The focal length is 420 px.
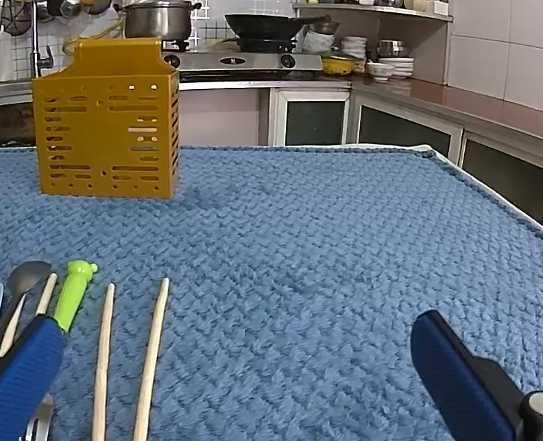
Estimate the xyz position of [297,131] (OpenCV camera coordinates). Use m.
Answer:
(0.095, -0.319, 1.496)

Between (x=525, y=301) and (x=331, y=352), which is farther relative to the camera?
(x=525, y=301)

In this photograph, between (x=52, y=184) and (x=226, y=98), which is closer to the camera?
(x=52, y=184)

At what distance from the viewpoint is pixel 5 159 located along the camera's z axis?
51.8 centimetres

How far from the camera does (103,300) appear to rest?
10.70 inches

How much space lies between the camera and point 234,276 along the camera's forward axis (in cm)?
31.2

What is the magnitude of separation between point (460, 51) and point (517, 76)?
0.329 meters

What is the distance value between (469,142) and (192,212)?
924 mm

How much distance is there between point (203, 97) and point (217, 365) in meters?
1.227

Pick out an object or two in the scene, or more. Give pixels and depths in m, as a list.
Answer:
- grey metal spoon (28, 276): 0.272 m
- green-handled fork (73, 296): 0.255 m
- yellow slotted utensil holder (107, 125): 0.398 m

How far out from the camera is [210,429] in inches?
7.40

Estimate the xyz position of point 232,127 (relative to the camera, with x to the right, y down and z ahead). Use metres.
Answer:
(-0.133, -0.322, 1.442)

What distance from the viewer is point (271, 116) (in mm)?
1427

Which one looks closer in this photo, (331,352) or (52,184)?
(331,352)

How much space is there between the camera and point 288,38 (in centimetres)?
151.6

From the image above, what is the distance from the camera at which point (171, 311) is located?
0.270 metres

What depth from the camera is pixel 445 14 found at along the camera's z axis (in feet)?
5.300

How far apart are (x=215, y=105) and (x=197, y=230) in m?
1.081
